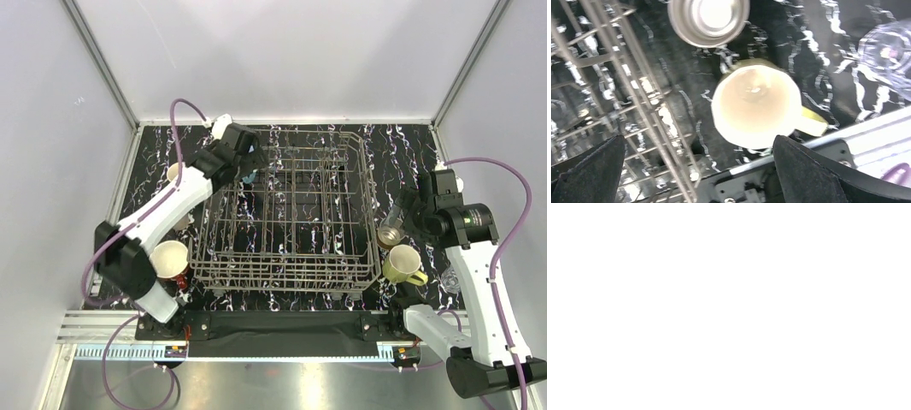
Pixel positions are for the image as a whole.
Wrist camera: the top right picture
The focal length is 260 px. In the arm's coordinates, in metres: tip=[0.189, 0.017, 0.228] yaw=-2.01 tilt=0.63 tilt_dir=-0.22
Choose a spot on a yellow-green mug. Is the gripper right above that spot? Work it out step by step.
Yellow-green mug: pixel (755, 108)
Spot straight below the gripper: (717, 99)
Offset right in the picture ≈ 0.041 m
Offset up in the picture ≈ -0.028 m
Picture right, in the arm's axes = (cos(yaw), sin(yaw)) = (cos(-2.01), sin(-2.01)) = (-0.425, -0.905)
Picture up, in the arm's axes = (-sin(yaw), cos(yaw)) = (0.905, -0.425)
Move = offset right × picture right + offset up × picture up = 0.041 × (-0.425, -0.905) + (-0.028) × (0.905, -0.425) = (-0.043, -0.025) m
Target = tip + move = (0.189, 0.017) + (-0.043, -0.025) = (0.146, -0.008) m
Length of the move = √((-0.043)² + (-0.025)²) = 0.050 m
Lined up (within 0.02 m)? 0.050 ≥ 0.02, so no
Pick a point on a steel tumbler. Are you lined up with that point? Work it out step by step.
Steel tumbler: pixel (708, 5)
Spot straight below the gripper: (717, 99)
Offset right in the picture ≈ -0.021 m
Offset up in the picture ≈ 0.097 m
Picture right, in the arm's axes = (cos(yaw), sin(yaw)) = (cos(-2.01), sin(-2.01)) = (-0.425, -0.905)
Picture up, in the arm's axes = (-sin(yaw), cos(yaw)) = (0.905, -0.425)
Move = offset right × picture right + offset up × picture up = -0.021 × (-0.425, -0.905) + 0.097 × (0.905, -0.425) = (0.097, -0.022) m
Target = tip + move = (0.189, 0.017) + (0.097, -0.022) = (0.286, -0.005) m
Length of the move = √(0.097² + (-0.022)²) = 0.099 m
Lined up (within 0.02 m)? 0.099 ≥ 0.02, so no
